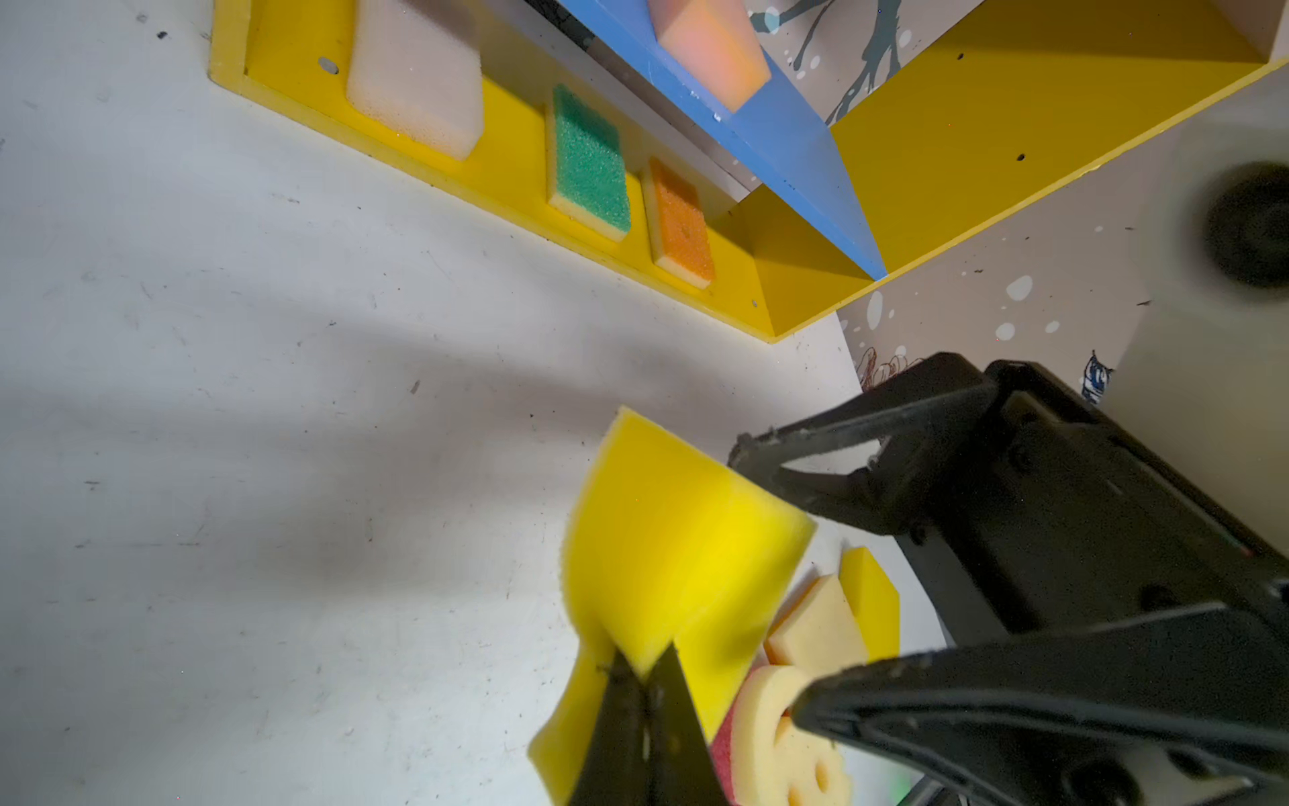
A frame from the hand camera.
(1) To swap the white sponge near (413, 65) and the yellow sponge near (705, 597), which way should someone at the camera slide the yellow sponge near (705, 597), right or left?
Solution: left
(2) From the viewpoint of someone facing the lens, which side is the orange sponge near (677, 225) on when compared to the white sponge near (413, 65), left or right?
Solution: left
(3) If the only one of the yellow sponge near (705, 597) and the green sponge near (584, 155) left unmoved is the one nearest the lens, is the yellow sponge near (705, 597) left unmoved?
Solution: yes
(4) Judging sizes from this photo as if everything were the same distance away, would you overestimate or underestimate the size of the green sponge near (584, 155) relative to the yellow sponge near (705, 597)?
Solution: underestimate
